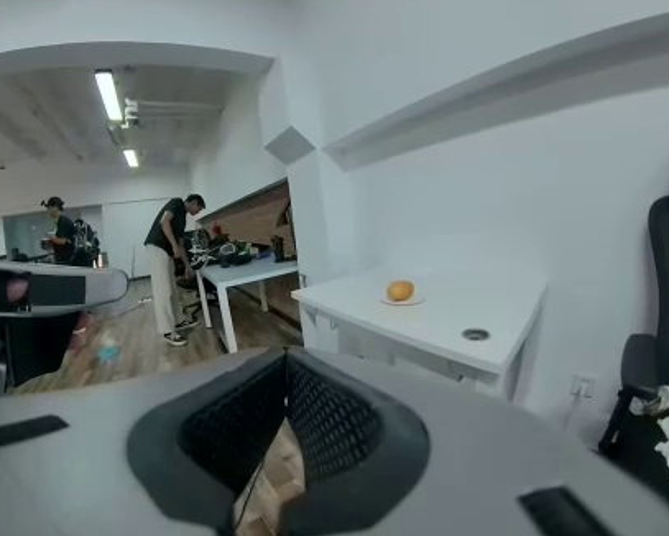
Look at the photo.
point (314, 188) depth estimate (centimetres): 149.4
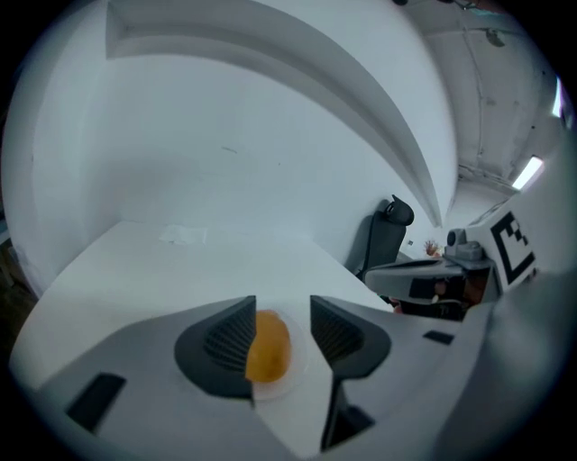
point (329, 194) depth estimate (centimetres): 60.6
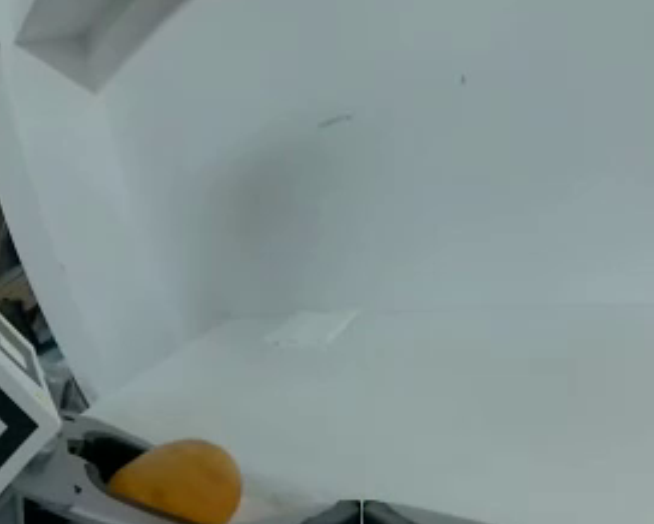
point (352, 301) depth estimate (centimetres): 56.6
